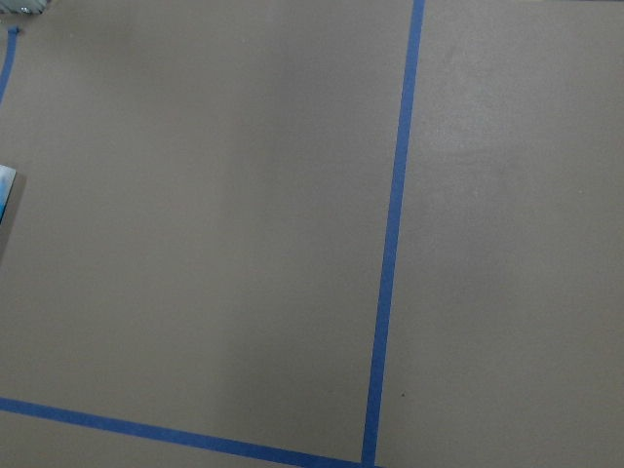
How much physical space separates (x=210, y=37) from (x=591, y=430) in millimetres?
455

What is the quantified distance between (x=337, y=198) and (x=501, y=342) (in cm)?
17.0

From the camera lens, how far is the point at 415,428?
1.093ft

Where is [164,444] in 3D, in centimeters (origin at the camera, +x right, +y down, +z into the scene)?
(-11.7, 16.7, 35.5)

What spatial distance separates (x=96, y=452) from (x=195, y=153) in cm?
26.2

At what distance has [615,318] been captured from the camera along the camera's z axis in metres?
0.331

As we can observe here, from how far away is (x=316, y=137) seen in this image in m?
0.393

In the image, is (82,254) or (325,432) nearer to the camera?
(325,432)

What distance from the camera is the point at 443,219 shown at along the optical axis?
0.363 m

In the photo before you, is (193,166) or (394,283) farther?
(193,166)

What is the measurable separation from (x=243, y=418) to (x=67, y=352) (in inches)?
6.41

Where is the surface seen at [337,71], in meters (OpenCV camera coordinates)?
(0.023, -0.144, 0.404)

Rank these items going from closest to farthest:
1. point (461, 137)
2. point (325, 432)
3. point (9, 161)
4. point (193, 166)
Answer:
point (325, 432) → point (461, 137) → point (193, 166) → point (9, 161)

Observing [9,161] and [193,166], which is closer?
[193,166]

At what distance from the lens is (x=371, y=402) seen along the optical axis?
0.341 metres

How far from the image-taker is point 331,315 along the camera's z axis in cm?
35.9

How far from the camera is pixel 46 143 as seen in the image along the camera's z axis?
429mm

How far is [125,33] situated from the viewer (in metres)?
0.444

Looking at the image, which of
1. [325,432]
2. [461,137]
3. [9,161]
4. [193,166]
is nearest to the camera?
[325,432]

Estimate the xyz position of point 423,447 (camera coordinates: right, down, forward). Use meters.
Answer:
(0.082, 0.158, 0.330)

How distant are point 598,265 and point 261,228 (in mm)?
265

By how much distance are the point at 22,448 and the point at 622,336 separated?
0.479 m

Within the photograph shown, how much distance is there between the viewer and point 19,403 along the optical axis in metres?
0.377
